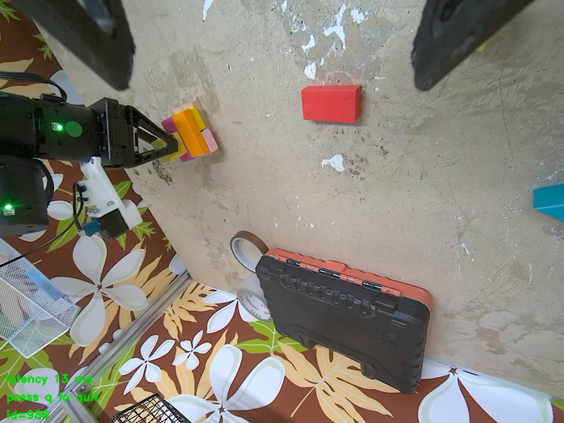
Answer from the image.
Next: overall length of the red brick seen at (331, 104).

2.4 inches

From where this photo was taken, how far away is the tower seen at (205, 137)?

16.0 inches

